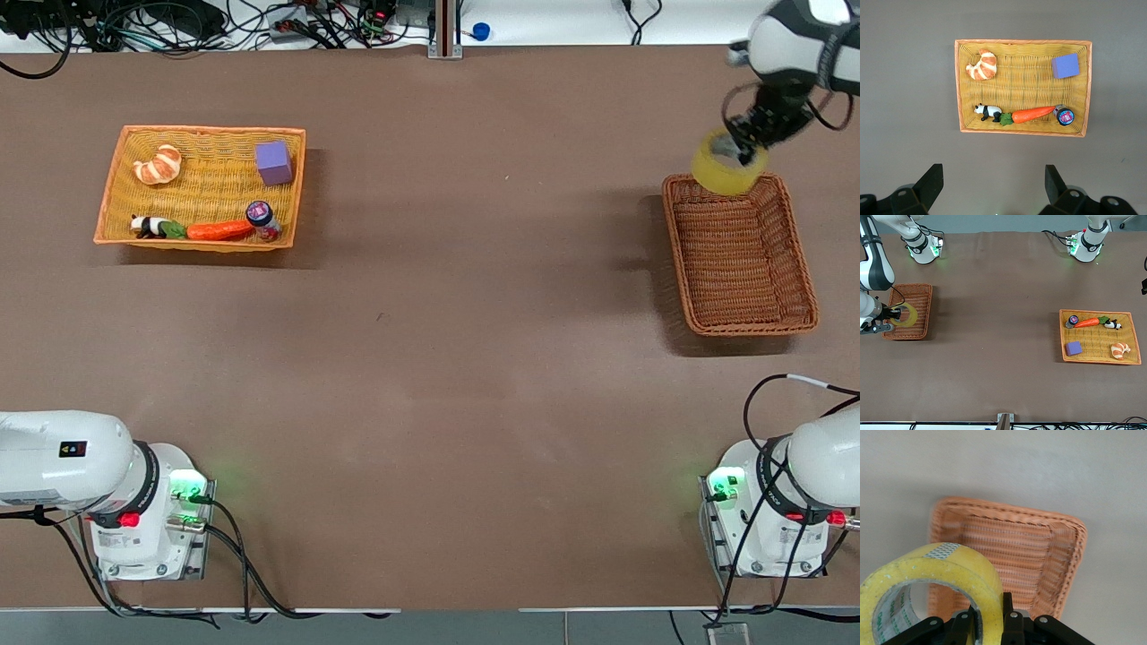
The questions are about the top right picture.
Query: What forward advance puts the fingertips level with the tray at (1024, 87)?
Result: 42 centimeters
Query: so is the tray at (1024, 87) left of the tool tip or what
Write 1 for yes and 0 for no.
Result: 0
